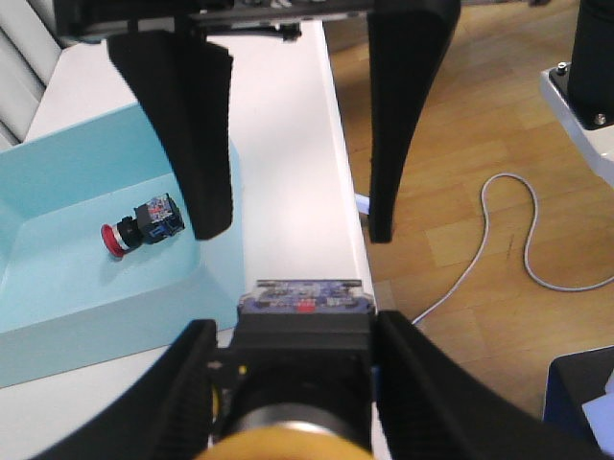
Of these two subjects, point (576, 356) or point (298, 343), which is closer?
point (298, 343)

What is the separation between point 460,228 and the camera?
4.090ft

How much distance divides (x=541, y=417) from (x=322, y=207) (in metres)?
0.78

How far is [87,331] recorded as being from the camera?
36.7 cm

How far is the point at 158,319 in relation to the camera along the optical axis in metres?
0.37

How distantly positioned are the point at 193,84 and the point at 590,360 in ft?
2.82

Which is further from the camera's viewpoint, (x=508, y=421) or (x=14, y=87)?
(x=14, y=87)

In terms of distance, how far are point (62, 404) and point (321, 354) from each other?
0.41 metres

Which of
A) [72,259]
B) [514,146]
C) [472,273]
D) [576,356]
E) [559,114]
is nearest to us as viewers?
[559,114]

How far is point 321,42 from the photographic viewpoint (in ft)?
2.06

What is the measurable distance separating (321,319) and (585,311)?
113.3 centimetres

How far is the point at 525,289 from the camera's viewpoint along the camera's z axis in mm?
1107

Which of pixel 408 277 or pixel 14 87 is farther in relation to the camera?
pixel 408 277

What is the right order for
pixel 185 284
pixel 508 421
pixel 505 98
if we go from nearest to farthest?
pixel 508 421
pixel 185 284
pixel 505 98

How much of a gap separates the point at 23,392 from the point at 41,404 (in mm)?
29

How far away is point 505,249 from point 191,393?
1211 millimetres

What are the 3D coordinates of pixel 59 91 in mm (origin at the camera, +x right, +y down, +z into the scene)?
(-397, -189, 761)

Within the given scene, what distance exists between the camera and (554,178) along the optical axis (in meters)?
1.25

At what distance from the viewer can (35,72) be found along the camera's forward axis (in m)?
0.80

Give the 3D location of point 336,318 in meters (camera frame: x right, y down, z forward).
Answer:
(0.006, 0.024, 0.103)

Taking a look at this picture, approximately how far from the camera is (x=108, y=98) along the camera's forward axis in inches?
27.75

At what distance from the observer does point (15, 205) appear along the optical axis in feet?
1.88

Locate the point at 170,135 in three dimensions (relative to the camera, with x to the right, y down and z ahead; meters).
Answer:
(-0.044, -0.024, 0.152)
